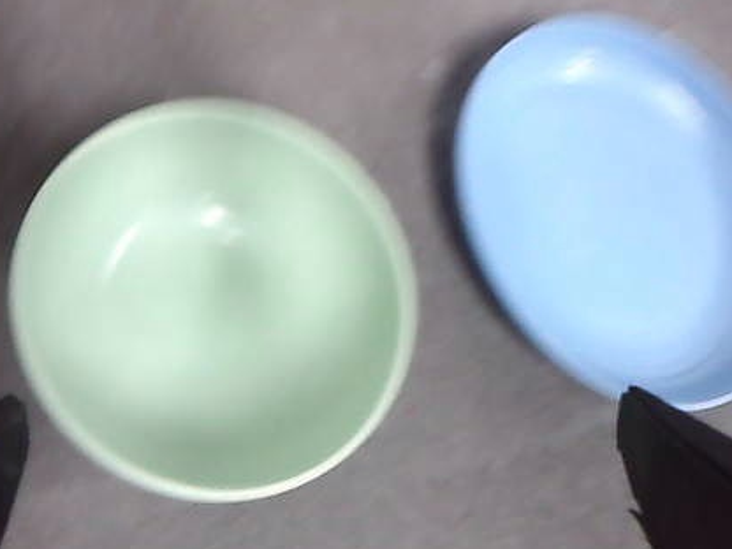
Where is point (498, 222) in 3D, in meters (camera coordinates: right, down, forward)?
(0.063, -0.025, 0.381)

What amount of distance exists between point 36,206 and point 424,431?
0.185 meters

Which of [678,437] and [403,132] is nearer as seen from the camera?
[678,437]

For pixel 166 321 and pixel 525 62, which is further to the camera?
pixel 525 62

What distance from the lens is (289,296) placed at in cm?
32.7

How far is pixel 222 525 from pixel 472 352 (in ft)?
0.434

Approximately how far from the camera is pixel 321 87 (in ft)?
1.210

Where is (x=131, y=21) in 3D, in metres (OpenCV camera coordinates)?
(-0.102, -0.110, 0.338)

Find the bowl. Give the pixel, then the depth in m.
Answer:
(212, 298), 0.326 m

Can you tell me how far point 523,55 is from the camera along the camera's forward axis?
0.399 meters

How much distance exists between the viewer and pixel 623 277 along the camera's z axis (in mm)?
403

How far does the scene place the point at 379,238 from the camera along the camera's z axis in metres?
0.310

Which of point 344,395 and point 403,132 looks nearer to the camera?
point 344,395

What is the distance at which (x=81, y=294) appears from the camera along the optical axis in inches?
11.68

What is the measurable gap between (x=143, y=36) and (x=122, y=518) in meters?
0.198

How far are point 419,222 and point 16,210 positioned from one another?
17.4cm

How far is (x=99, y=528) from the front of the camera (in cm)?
28.7

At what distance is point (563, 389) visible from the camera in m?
0.380

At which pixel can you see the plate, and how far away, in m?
(630, 210), 0.416 m
